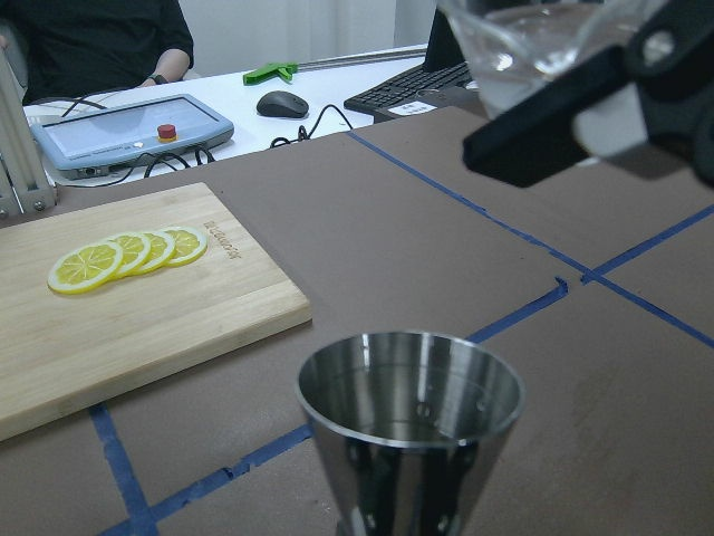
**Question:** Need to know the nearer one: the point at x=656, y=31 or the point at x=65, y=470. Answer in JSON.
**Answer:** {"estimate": "point at x=656, y=31"}

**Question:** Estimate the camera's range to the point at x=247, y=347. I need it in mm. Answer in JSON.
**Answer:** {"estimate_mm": 377}

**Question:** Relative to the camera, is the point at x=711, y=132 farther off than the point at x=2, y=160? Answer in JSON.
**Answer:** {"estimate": false}

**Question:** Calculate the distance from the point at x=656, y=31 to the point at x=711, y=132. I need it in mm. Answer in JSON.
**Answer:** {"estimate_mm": 18}

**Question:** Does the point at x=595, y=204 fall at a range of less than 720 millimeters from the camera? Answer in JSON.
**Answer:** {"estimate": true}

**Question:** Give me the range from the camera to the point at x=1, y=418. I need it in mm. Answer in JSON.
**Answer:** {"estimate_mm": 302}

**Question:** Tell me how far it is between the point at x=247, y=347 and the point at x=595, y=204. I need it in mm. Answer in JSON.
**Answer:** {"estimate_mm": 412}

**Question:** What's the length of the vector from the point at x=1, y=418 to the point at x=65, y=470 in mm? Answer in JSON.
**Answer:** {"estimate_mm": 51}

